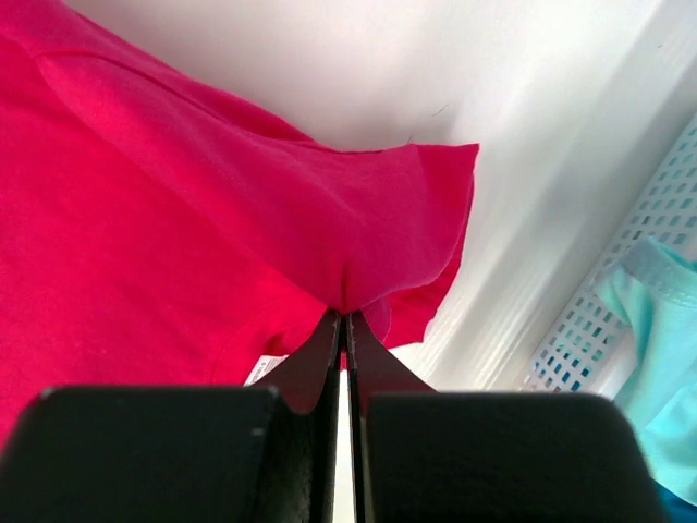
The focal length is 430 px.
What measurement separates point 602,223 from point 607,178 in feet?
0.10

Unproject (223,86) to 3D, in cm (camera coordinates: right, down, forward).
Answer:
(-7.5, -10.4, 25.3)

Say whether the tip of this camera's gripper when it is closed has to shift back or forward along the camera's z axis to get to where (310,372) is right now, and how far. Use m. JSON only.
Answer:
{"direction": "back", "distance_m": 0.062}

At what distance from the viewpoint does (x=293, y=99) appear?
25.8cm

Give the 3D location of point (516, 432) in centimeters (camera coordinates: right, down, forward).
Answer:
(1.2, 1.3, 3.1)

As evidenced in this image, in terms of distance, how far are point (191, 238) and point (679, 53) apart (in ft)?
1.09

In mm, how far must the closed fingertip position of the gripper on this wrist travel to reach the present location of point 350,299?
8

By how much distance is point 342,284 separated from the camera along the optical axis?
16.0 centimetres

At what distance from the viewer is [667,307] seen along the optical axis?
0.519 ft

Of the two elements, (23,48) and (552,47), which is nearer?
(23,48)

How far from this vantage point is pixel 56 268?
10.53 inches

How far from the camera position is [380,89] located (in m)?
0.26

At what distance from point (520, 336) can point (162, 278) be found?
250 millimetres

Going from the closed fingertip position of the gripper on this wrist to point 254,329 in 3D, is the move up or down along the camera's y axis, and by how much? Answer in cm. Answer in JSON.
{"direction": "down", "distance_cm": 2.7}

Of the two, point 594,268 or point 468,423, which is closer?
point 468,423

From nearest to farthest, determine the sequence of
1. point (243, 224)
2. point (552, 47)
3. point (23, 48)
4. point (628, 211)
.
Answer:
point (243, 224) → point (23, 48) → point (552, 47) → point (628, 211)

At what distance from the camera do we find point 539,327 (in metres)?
0.31

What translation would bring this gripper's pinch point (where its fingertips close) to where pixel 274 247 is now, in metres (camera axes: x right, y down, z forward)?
(-0.028, -0.023, 0.026)

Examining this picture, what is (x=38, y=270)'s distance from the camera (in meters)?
0.27

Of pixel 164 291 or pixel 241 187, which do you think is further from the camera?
pixel 164 291

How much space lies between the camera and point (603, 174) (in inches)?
11.20

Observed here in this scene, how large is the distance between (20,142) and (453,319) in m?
0.29

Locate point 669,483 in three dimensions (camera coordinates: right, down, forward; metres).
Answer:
(0.185, 0.129, 0.245)

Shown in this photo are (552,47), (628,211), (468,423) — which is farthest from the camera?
(628,211)

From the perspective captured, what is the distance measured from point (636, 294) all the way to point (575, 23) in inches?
7.36

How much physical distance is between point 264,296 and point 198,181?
0.11 metres

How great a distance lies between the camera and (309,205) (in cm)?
17.8
